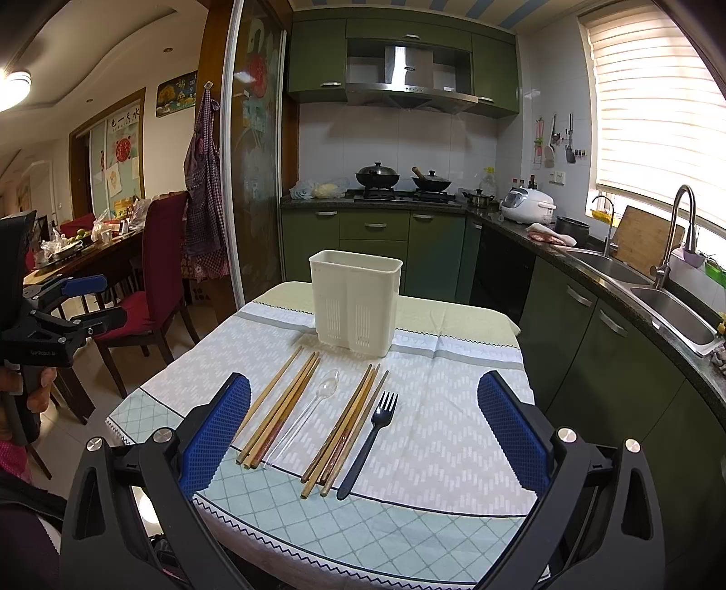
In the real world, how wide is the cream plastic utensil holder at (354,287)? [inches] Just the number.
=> 5.5
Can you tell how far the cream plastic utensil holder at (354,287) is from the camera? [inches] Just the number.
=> 16.8
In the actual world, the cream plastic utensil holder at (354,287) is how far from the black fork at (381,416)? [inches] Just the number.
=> 7.6
